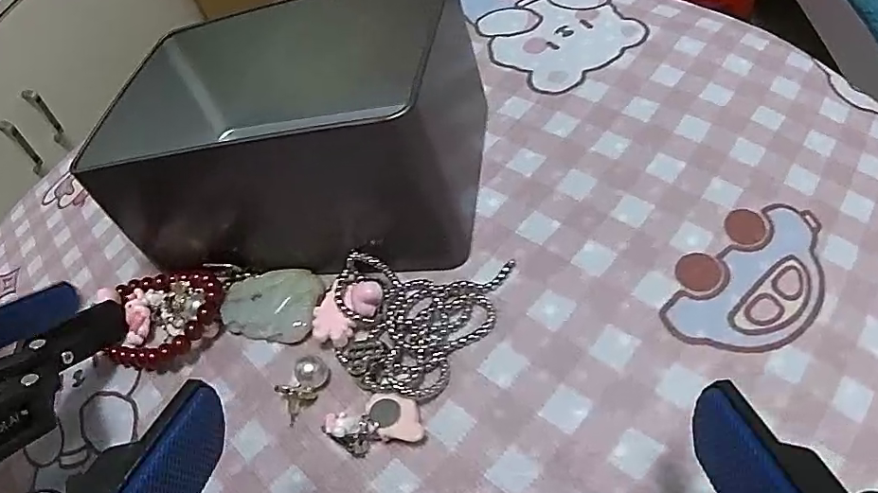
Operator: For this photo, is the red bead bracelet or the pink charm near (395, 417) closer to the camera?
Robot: The pink charm.
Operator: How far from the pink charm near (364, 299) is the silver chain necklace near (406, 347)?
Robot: 22 mm.
